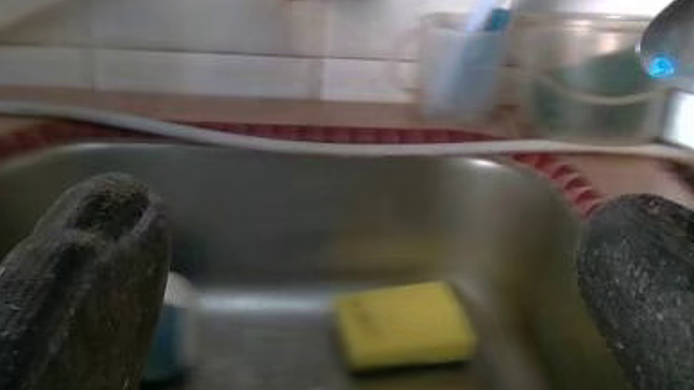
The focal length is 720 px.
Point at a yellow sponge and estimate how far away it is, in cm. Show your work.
Position in the image: (394, 326)
Endpoints: (340, 334), (466, 319)
Size in the image = sqrt((466 - 340)^2 + (334 - 319)^2) = 127 px
Physical size: about 9.8 cm
Depth = focal length * physical size / size in the image = 720 * 9.8 / 127 = 55.6 cm
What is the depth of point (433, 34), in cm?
55.1
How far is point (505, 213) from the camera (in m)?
0.540
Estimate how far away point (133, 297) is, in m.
0.087
